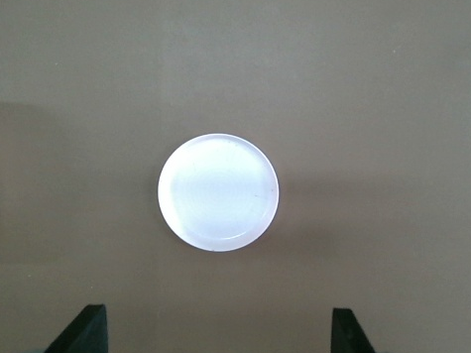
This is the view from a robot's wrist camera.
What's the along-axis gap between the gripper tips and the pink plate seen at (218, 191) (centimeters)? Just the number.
44.3
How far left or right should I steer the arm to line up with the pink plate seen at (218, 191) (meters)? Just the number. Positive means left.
0.032
